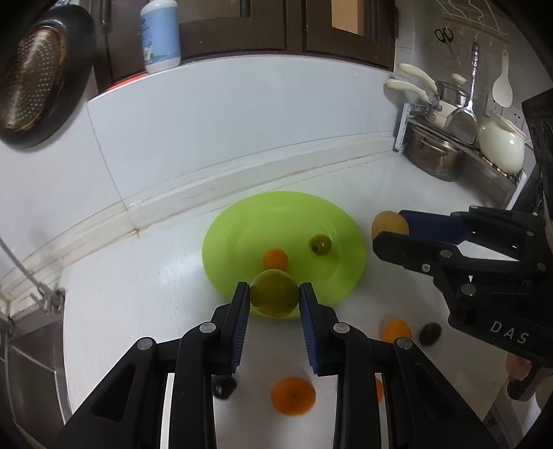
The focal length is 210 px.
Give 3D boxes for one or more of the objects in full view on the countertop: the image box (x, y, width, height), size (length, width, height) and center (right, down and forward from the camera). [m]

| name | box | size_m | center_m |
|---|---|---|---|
| black round fruit | [419, 322, 23, 24] | [0.026, 0.023, 0.026] | [0.177, 0.126, 0.174] |

